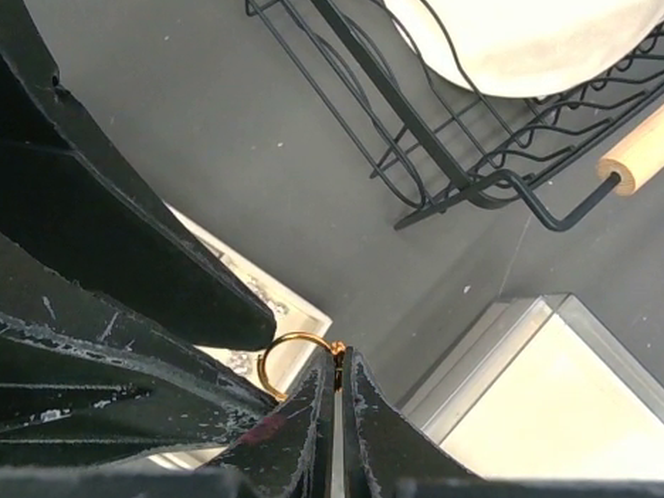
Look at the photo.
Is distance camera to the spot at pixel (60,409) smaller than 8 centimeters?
No
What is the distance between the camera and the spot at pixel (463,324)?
40 centimeters
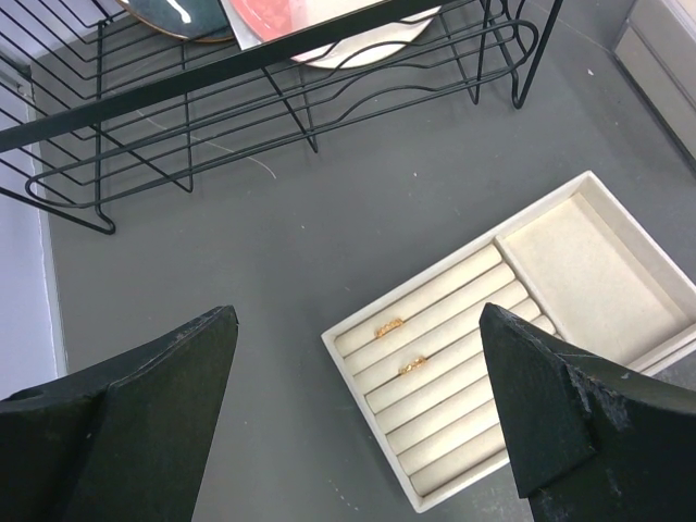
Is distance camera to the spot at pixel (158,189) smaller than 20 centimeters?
No
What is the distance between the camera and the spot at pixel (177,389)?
10 centimeters
